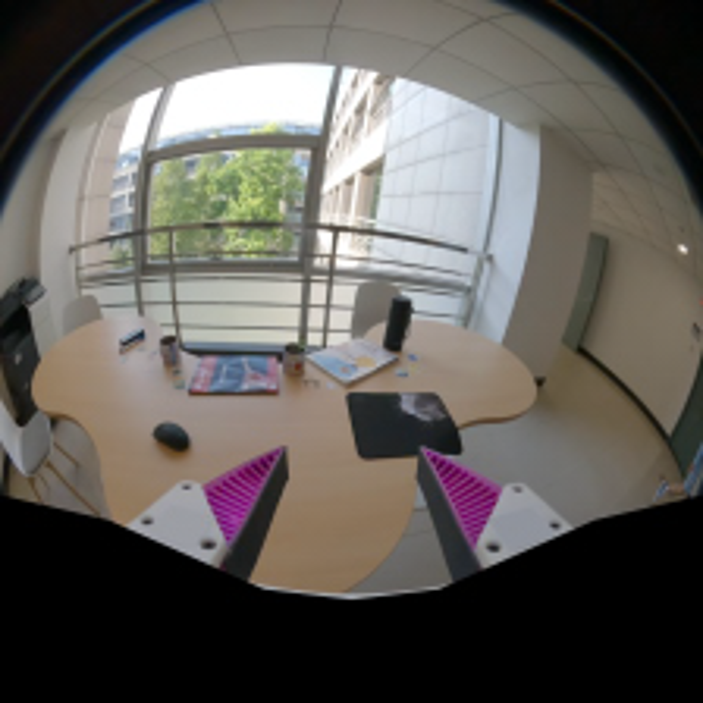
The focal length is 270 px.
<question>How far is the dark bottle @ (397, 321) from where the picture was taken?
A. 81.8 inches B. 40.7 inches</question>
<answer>B</answer>
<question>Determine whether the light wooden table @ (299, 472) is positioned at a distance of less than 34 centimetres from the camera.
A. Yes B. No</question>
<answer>B</answer>
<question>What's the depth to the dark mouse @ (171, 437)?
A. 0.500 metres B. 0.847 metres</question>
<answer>A</answer>
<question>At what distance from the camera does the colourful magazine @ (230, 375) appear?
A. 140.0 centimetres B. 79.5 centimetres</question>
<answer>B</answer>
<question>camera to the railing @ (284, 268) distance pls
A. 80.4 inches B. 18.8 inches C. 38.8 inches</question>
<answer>A</answer>
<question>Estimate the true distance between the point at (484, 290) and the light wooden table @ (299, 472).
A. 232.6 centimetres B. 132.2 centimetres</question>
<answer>A</answer>
